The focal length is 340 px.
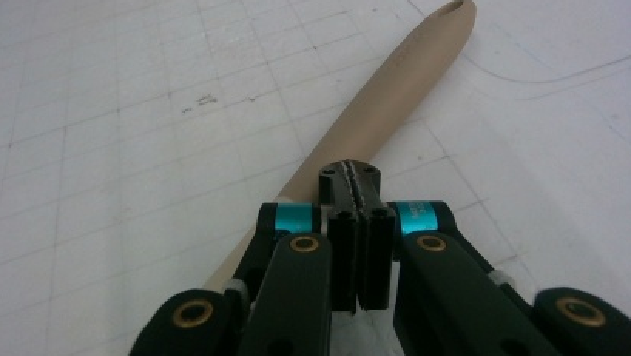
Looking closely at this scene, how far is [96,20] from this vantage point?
18.6 cm

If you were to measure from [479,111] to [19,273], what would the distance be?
0.566 feet

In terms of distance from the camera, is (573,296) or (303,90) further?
(303,90)

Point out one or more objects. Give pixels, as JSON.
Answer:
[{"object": "teal band", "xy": [420, 216]}]

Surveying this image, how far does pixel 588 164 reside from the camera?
0.114 meters

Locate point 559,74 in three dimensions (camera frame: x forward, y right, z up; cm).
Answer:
(13.4, 9.7, 4.1)

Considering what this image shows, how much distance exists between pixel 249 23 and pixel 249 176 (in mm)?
90

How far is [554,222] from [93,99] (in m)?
0.189

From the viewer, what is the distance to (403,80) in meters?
0.113

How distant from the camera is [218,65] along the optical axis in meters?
0.154

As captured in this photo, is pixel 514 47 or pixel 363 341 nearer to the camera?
pixel 363 341

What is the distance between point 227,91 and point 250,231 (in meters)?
0.067

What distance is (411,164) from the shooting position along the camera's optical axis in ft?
0.397

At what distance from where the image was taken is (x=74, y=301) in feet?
0.333

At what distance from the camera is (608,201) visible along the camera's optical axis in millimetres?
107

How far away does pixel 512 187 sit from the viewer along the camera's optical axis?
4.44 inches

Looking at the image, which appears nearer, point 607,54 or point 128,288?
point 128,288

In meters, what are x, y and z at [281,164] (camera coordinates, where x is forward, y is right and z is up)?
(0.124, -0.013, 0.005)
